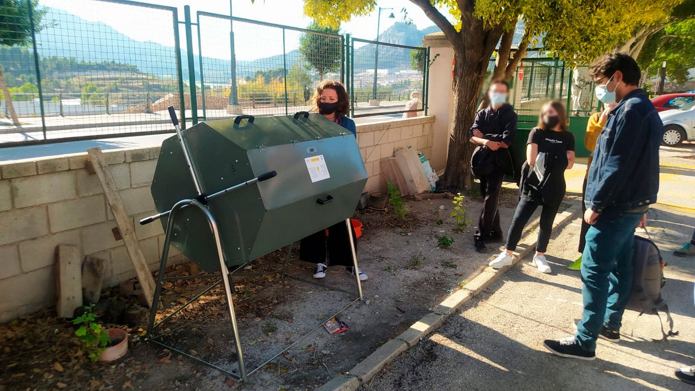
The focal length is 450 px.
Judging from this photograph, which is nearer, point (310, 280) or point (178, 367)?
point (178, 367)

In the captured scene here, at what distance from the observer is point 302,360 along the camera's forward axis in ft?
10.1

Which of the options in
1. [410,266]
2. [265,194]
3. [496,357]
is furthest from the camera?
[410,266]

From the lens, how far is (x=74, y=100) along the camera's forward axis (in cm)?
381

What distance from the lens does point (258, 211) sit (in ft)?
8.61

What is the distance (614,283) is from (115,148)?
416 cm

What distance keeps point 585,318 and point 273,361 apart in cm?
213

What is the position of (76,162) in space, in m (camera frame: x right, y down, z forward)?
(-2.08, -0.26, 3.48)

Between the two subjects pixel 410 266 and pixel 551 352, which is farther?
pixel 410 266

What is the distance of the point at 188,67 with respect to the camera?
4559mm

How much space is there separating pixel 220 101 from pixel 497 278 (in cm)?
347

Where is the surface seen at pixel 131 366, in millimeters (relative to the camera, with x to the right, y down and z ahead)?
(-1410, 1113, 2955)

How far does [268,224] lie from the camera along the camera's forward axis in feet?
8.85

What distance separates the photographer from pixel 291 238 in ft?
9.92

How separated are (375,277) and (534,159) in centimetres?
189

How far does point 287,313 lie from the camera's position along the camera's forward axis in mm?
3725

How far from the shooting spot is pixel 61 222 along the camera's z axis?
3.46 meters

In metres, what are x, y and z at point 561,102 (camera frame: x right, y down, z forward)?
(1.36, -0.59, 2.88)

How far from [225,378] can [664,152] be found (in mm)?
15239

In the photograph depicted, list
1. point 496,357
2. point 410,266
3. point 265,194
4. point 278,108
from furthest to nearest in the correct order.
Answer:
point 278,108
point 410,266
point 496,357
point 265,194

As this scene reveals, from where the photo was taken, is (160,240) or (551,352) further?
(160,240)

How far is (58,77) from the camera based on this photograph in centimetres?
367

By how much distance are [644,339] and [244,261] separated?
3.01 meters
